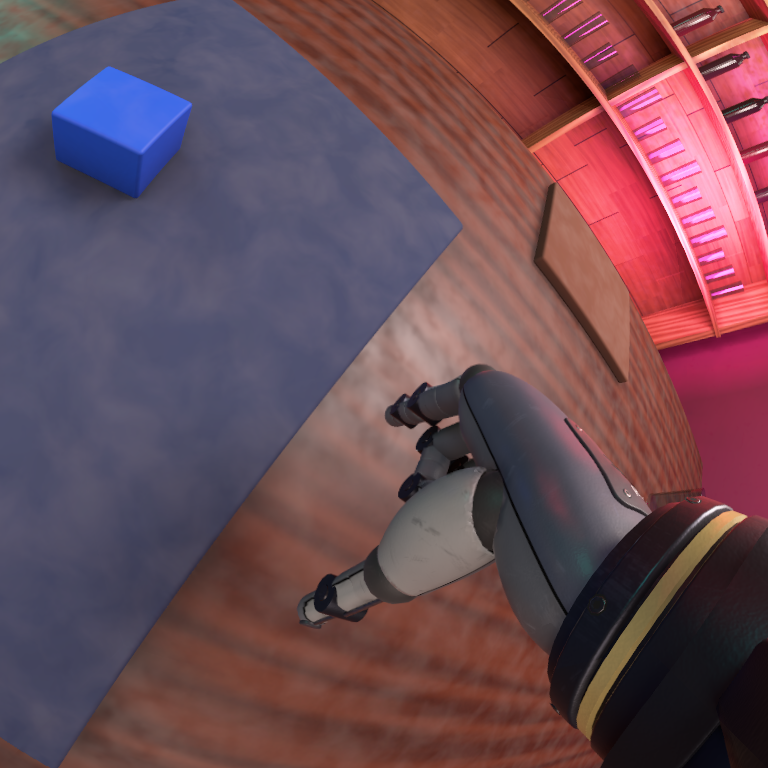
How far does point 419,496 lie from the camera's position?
105 millimetres

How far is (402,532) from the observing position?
0.103m

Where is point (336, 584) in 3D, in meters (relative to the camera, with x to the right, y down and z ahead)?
(-0.018, 0.075, 0.131)

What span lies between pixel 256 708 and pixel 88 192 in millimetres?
391

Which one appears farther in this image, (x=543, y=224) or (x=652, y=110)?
(x=652, y=110)

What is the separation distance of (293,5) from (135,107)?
42.9cm

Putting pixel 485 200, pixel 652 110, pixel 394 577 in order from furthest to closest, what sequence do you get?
pixel 652 110 → pixel 485 200 → pixel 394 577

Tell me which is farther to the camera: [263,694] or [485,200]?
[485,200]

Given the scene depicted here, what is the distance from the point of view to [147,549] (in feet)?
0.589

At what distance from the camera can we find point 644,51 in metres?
1.007

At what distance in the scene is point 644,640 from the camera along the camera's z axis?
0.042 m

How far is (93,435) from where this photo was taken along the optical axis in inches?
6.86

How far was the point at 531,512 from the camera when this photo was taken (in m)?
0.078

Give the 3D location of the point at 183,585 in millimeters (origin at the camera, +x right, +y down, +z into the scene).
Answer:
(-133, 134, 208)

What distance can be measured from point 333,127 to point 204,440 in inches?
12.11

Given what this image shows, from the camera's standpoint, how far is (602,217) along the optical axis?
6.216 feet

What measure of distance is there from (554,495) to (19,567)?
0.261 metres

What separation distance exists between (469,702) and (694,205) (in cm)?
243.4

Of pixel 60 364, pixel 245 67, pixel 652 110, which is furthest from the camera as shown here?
pixel 652 110

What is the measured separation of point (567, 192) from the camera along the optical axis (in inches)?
73.97

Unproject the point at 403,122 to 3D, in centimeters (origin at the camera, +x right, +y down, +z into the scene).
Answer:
(2.5, -34.1, 42.4)

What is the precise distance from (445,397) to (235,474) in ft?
0.466

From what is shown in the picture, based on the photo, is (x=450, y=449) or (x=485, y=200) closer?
(x=450, y=449)
